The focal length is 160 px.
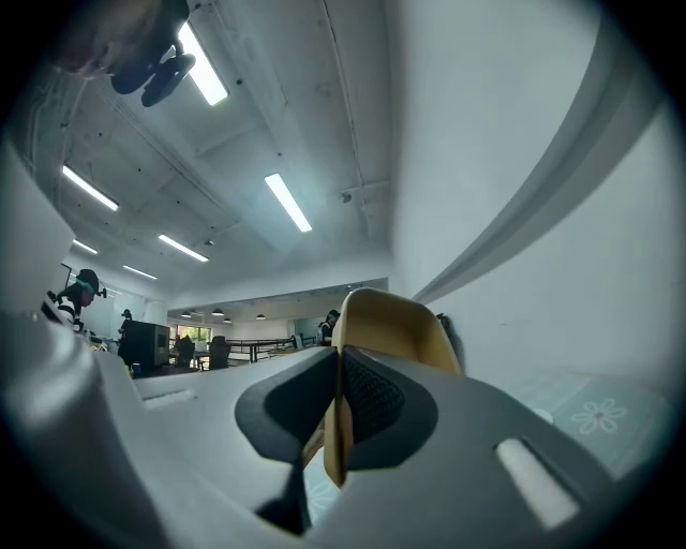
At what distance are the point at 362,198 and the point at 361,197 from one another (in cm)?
2.6

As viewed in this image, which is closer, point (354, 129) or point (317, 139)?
point (354, 129)

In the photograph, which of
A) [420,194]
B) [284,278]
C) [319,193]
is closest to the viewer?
[420,194]

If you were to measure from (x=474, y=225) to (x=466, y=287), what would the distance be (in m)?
0.639

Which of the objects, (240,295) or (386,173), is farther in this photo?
(240,295)

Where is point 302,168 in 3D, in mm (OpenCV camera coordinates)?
(-604, -1487, 2100)

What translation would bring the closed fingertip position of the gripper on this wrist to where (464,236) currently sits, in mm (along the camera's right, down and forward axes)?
(743, -263, 741)

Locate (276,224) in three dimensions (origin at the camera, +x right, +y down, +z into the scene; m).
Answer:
(-1.461, -0.989, 3.252)

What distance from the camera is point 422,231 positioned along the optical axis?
1.506 metres

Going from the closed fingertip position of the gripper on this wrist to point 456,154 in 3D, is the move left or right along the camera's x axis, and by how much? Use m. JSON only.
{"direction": "right", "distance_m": 0.642}

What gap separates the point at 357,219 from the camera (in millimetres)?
3189

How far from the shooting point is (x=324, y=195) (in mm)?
2586

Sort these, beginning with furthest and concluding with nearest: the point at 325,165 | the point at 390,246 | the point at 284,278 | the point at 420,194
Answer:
the point at 284,278 > the point at 390,246 > the point at 325,165 > the point at 420,194

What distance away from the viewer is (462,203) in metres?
0.785

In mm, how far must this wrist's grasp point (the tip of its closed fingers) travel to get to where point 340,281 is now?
3546

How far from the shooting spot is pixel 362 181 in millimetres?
2205

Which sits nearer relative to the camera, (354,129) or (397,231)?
(354,129)

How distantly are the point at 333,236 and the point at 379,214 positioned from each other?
123.1cm

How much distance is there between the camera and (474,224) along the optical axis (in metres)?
0.731

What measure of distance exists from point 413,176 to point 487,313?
4.440ft

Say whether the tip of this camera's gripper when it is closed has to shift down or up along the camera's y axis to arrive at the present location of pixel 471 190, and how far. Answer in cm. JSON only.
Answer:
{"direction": "up", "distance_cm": 48.0}

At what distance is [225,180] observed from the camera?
2092 millimetres

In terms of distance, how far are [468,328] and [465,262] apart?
1.913 feet

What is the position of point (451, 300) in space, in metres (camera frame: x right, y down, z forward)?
(1.071, 0.299, 1.430)

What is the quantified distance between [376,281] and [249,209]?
3064mm

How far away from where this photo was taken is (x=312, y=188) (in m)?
2.431

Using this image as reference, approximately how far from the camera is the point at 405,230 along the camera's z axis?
208.4cm
